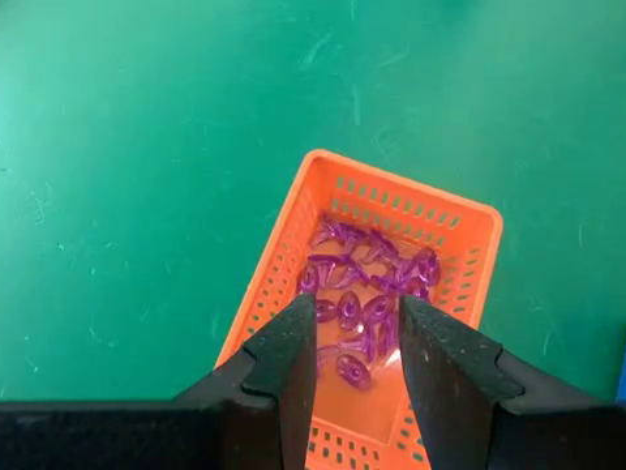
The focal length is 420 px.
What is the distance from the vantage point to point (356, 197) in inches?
10.04

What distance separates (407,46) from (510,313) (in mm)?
214

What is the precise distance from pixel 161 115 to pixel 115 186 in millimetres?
61

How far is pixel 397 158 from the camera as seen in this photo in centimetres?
29.9

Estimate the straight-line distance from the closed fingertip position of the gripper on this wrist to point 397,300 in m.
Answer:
0.161

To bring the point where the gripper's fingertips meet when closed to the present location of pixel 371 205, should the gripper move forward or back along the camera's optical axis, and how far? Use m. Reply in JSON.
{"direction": "forward", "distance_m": 0.147}

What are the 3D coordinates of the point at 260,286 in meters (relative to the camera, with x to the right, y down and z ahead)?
(-0.027, 0.026, 0.216)

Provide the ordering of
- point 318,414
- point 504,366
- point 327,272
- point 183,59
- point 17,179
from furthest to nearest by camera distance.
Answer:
1. point 183,59
2. point 17,179
3. point 327,272
4. point 318,414
5. point 504,366

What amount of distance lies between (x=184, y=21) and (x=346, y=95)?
14.3cm

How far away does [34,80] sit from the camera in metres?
0.318

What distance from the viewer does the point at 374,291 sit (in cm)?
26.7

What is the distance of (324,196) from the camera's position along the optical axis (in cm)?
26.4

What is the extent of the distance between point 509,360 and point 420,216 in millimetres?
185

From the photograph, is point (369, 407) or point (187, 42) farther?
point (187, 42)

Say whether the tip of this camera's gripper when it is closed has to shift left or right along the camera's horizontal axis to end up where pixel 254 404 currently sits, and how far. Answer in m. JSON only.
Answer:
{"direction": "left", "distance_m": 0.020}

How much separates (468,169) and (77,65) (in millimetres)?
301

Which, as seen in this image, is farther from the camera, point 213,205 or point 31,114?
point 31,114

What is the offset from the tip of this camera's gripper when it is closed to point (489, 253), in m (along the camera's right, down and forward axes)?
(0.080, -0.010, 0.110)

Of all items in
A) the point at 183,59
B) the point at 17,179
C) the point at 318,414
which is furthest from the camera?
the point at 183,59

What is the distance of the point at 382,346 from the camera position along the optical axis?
0.837 ft

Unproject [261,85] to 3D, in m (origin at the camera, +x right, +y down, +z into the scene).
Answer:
(-0.038, -0.112, 0.317)

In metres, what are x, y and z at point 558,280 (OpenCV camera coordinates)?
(0.161, 0.030, 0.272)

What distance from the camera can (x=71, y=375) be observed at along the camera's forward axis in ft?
0.837

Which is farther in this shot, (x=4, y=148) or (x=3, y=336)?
(x=4, y=148)

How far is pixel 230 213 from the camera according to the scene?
0.286m

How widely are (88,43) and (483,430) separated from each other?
0.377 meters

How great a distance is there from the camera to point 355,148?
0.302 metres
